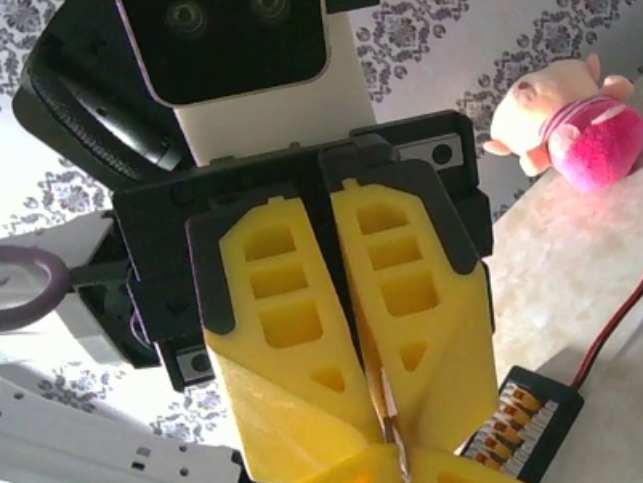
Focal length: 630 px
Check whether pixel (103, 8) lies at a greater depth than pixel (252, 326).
Yes.
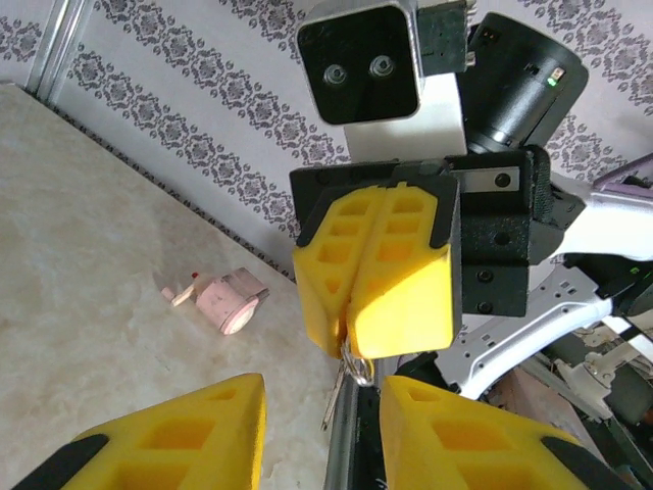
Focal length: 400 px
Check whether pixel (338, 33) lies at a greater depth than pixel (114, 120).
No.
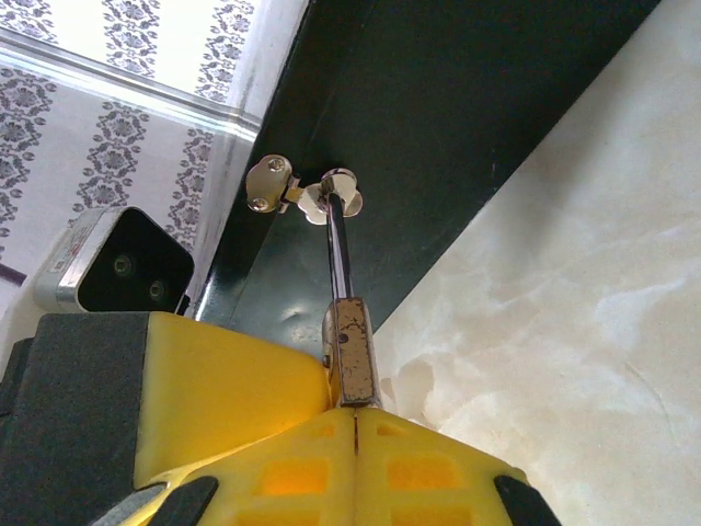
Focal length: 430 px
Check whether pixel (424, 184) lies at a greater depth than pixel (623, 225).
Yes.
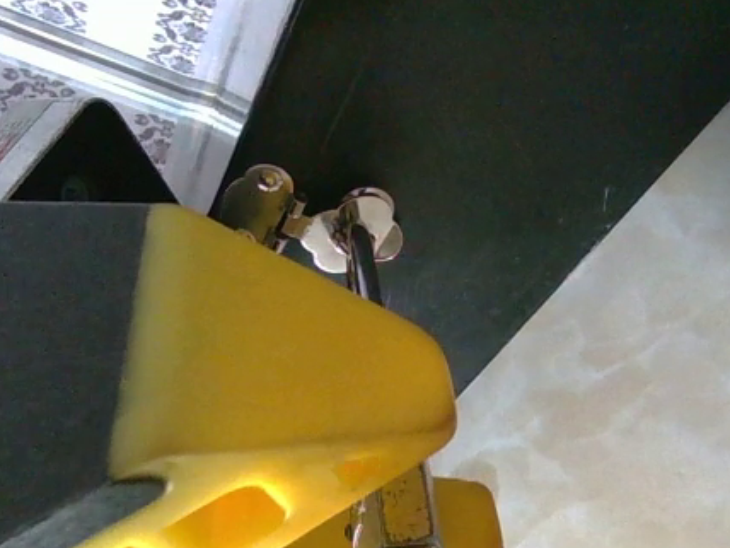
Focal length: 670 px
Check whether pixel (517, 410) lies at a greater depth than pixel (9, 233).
Yes.
